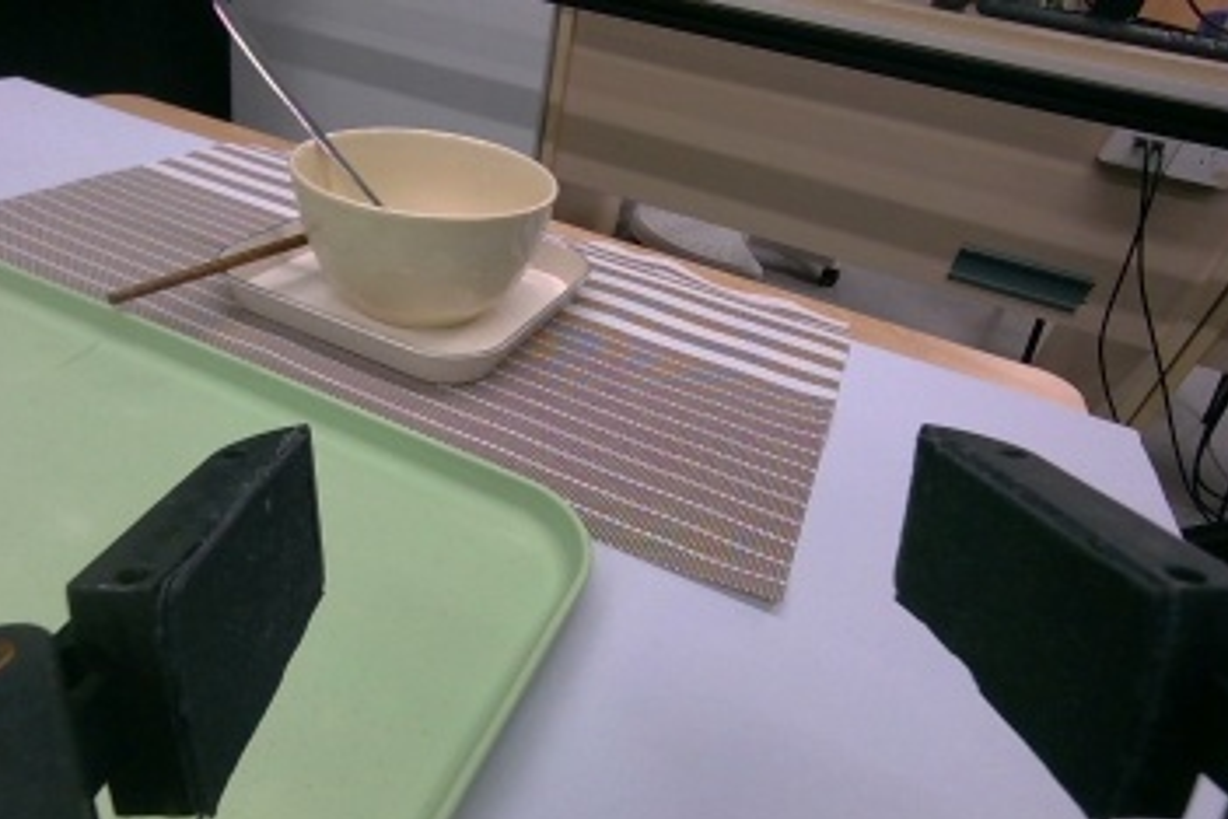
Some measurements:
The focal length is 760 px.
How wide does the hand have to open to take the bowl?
Probably around 0.100 m.

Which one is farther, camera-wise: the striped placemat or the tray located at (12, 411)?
Farther: the striped placemat

